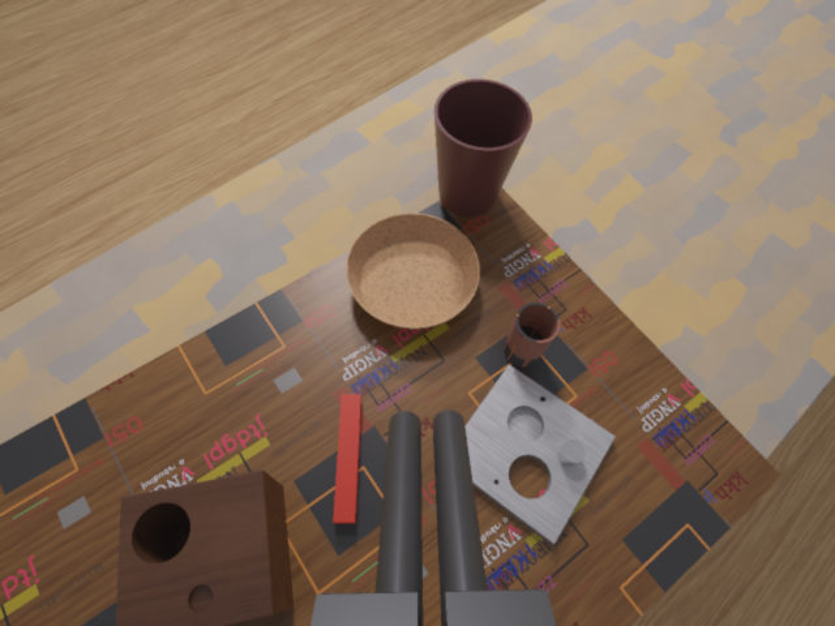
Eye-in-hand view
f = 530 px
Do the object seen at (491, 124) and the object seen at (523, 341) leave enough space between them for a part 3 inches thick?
yes
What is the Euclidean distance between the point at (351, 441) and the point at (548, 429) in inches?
6 inches
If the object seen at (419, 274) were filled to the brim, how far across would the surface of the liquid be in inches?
5 inches
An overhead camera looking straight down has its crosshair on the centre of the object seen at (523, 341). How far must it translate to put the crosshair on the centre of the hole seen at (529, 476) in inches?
4 inches
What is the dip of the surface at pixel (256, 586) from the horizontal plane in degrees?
0°
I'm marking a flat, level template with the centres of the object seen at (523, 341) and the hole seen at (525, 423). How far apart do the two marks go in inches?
3 inches
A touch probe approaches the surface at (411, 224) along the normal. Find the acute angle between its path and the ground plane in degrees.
22°
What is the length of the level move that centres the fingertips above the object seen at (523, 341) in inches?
7 inches
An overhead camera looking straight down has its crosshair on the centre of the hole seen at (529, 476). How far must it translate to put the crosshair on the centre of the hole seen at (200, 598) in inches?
9 inches
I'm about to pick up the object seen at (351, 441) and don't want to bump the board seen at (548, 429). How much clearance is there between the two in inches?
3 inches
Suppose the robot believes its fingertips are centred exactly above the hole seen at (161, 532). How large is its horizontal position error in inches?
6 inches
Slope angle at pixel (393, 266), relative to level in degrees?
0°
